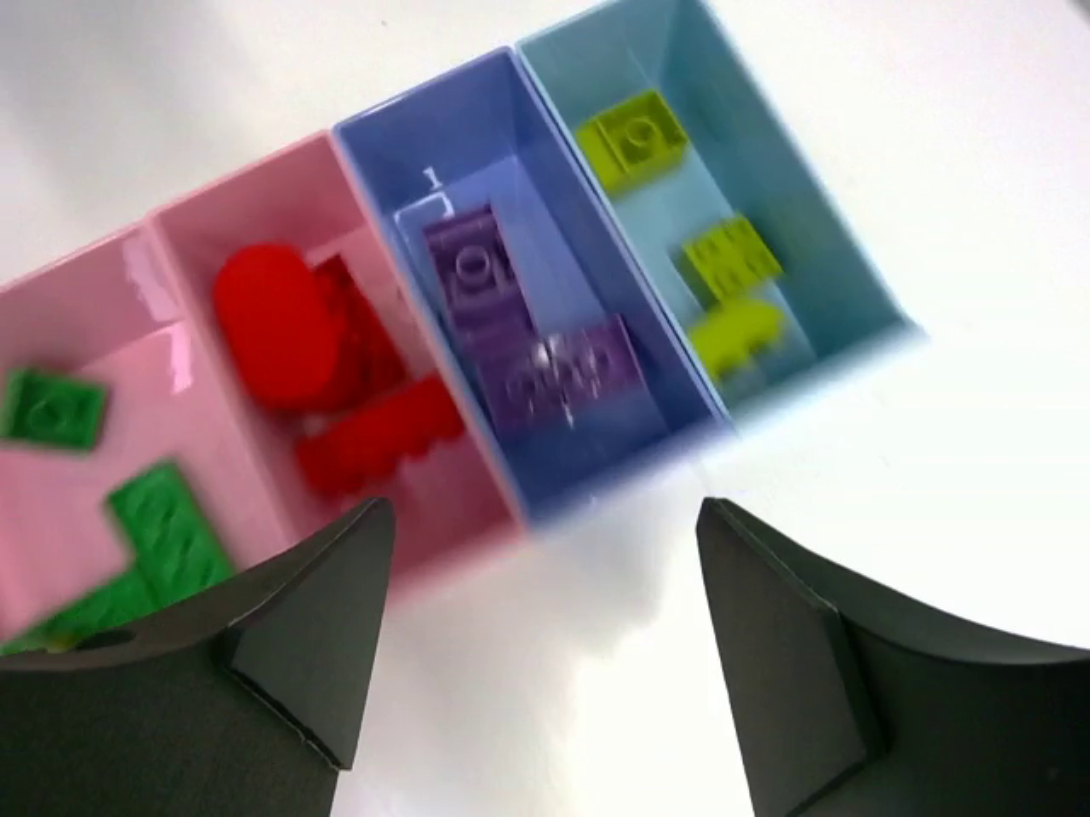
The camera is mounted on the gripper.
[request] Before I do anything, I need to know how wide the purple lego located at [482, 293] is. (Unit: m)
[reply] About 0.029 m.
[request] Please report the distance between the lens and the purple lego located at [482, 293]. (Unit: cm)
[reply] About 26.6 cm.
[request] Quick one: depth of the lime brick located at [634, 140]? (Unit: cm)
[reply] About 30.4 cm.
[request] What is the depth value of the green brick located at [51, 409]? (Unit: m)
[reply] About 0.276 m.
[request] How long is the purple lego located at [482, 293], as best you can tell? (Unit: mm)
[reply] About 55 mm.
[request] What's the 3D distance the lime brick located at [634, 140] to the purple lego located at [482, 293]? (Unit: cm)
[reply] About 10.7 cm.
